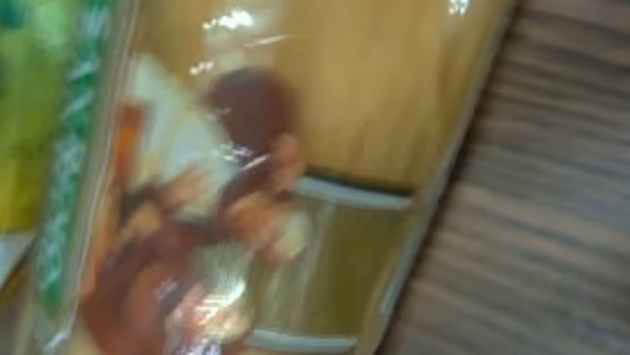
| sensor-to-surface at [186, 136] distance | 118 millimeters. |
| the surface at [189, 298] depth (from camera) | 123 millimeters. |
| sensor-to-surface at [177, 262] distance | 122 millimeters. |
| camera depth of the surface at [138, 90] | 120 millimeters. |
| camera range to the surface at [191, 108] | 117 millimeters. |
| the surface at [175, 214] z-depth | 121 millimeters. |
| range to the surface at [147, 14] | 119 millimeters. |
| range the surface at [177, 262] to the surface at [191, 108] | 26 millimeters. |
